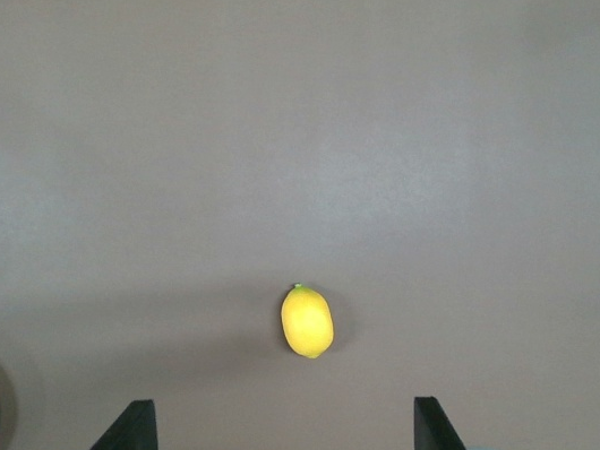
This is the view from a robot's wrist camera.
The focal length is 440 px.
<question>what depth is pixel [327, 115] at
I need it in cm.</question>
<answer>57.2 cm.</answer>
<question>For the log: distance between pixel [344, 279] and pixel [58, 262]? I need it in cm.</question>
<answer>37.1 cm.</answer>
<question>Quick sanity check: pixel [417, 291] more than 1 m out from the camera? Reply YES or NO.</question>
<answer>NO.</answer>
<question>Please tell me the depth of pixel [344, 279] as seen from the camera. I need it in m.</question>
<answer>0.572 m.</answer>
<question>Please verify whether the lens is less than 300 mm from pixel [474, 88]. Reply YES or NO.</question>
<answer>NO.</answer>
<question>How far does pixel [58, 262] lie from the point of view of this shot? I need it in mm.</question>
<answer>571 mm.</answer>
